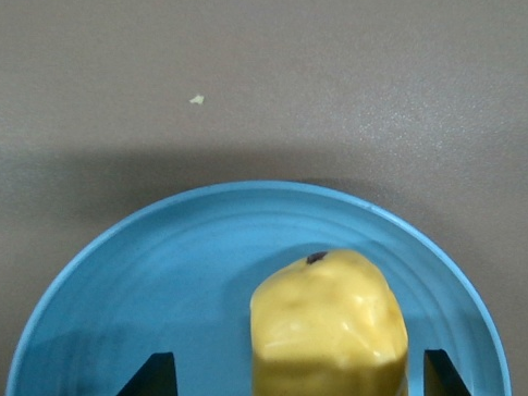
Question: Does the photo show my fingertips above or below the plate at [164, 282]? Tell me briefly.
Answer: In the photo, the fingertips are below the plate at [164, 282].

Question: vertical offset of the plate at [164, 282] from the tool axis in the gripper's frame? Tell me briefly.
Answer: Go 27mm up.

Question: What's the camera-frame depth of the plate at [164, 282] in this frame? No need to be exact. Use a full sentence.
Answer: In this image, the depth of the plate is roughly 175mm.

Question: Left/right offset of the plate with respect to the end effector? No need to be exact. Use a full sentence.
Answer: The side-to-side move that centers the gripper on the plate is 57mm to the left.

